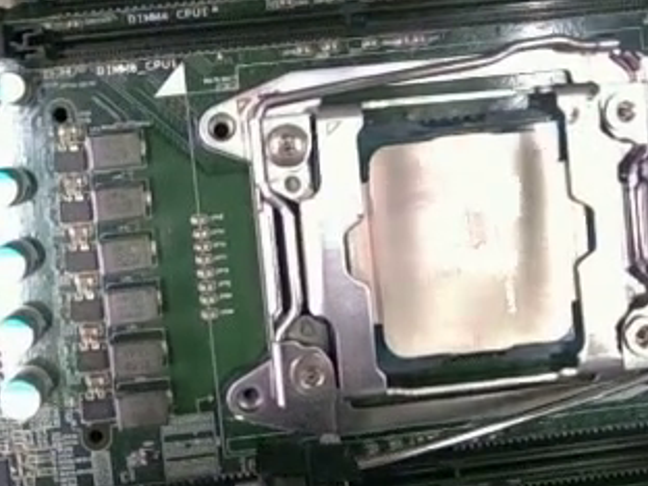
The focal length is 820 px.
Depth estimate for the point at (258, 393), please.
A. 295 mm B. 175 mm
B. 175 mm

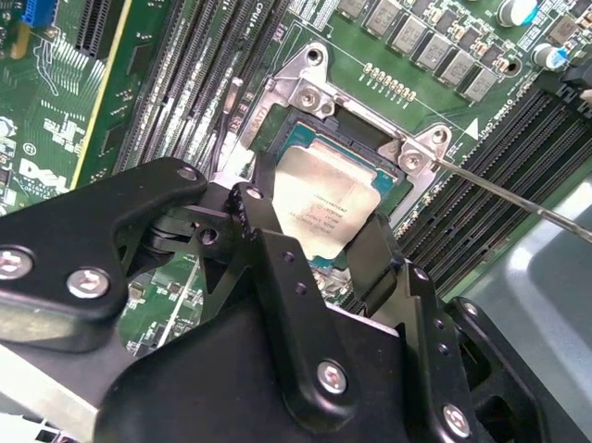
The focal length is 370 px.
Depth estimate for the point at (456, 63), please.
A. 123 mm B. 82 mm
A. 123 mm

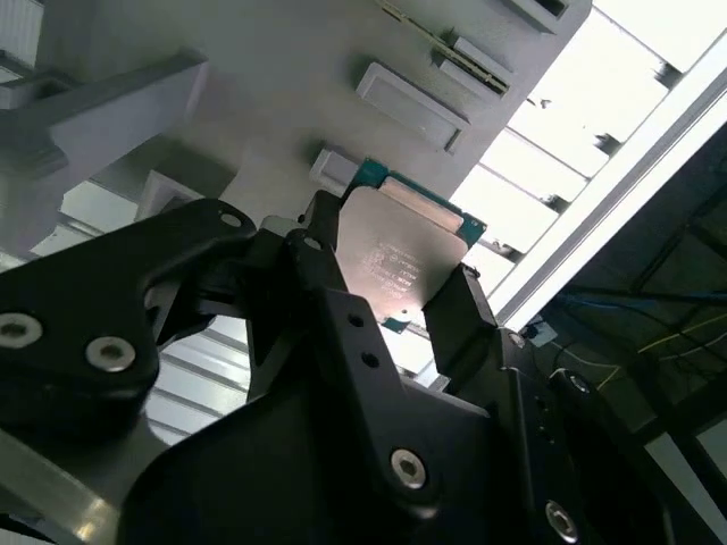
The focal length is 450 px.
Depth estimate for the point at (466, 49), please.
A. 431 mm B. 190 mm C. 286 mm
B. 190 mm

